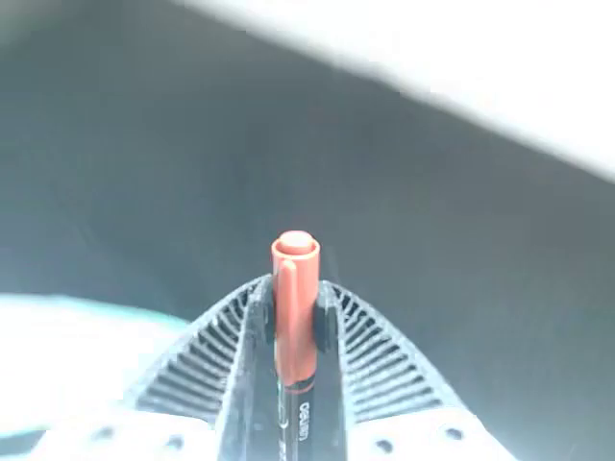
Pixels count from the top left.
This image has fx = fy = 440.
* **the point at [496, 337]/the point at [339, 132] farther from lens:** The point at [339, 132]
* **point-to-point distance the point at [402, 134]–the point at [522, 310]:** 18 cm
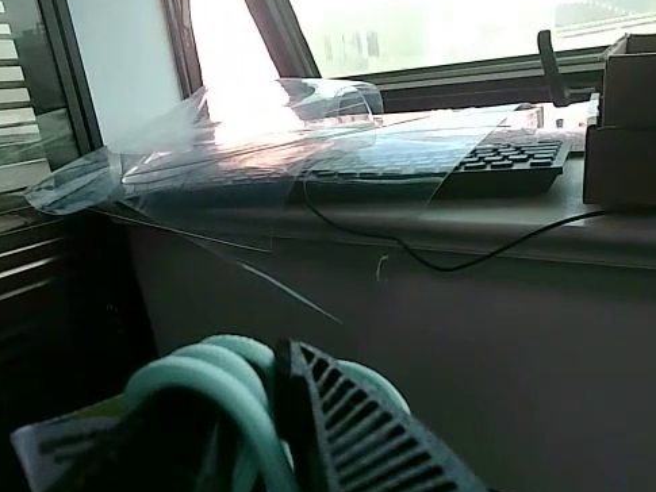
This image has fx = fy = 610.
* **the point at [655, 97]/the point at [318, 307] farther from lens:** The point at [318, 307]
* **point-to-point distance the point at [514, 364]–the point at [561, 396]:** 4 cm
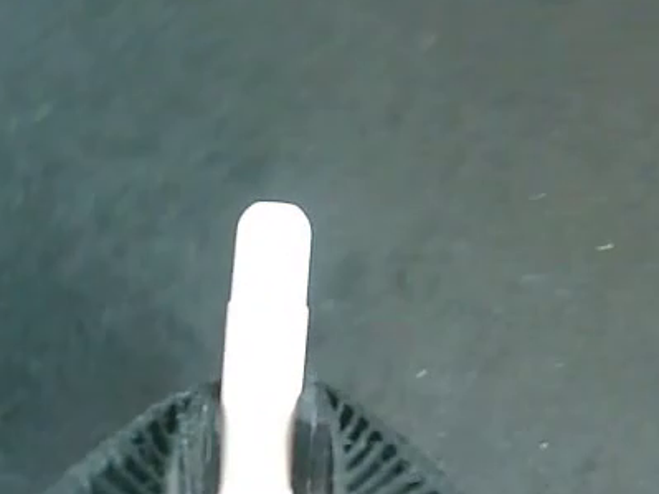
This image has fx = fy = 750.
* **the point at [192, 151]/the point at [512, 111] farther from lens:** The point at [512, 111]
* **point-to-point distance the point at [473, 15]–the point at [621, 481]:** 13 cm
